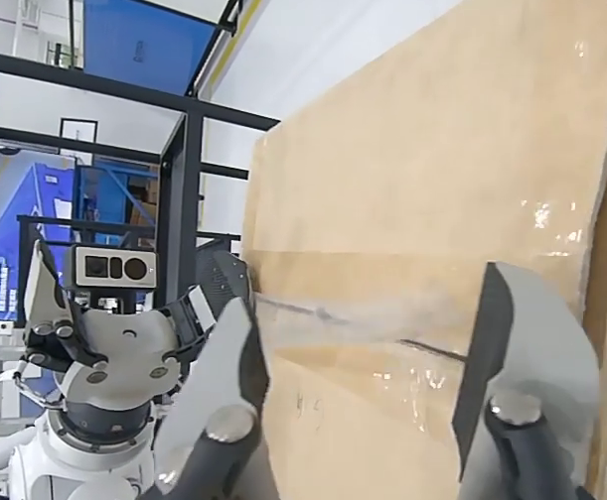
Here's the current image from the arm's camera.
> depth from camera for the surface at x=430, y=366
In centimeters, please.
about 14.7 centimeters
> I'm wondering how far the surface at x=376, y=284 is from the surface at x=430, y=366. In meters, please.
about 0.042 meters
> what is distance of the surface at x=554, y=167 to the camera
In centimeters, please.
about 12.1 centimeters
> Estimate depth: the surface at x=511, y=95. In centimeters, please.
about 13.0 centimeters
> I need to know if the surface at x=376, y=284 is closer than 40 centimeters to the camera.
yes
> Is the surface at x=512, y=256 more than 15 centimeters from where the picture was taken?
no
